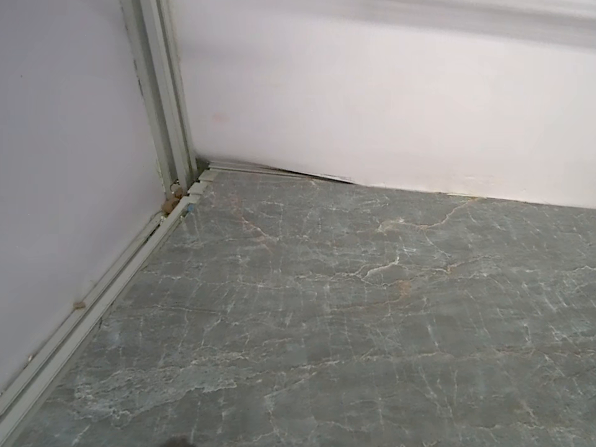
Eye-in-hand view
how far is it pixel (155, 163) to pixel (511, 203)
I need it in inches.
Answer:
roughly 16.3in
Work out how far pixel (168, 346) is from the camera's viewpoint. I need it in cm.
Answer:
Maybe 32.1cm.
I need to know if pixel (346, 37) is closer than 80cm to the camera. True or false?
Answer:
true
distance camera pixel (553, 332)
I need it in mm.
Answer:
I'd estimate 297mm.
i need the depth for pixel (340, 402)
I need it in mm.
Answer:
It's 272mm away.
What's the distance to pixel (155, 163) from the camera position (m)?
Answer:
I'd estimate 0.526m.
